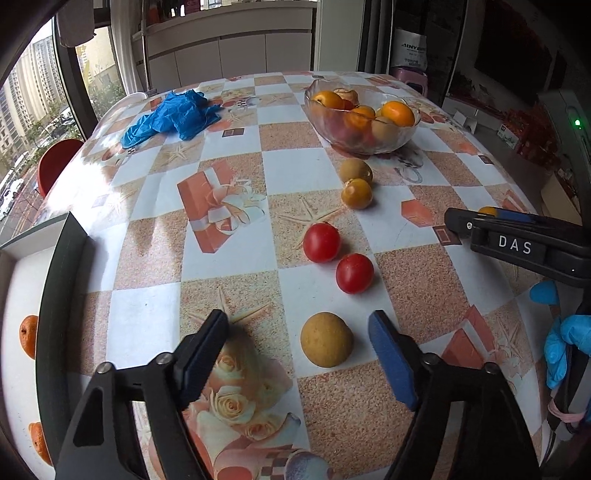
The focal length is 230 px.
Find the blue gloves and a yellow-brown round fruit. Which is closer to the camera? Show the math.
Blue gloves: pixel (172, 116), depth ~ 21.2 cm
Yellow-brown round fruit: pixel (326, 344), depth ~ 9.5 cm
Compare the depths: 9.5 < 21.2
Closer: yellow-brown round fruit
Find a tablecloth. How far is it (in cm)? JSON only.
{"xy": [303, 170], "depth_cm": 19.4}
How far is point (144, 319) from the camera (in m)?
0.117
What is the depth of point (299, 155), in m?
0.207
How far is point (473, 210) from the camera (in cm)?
17.8
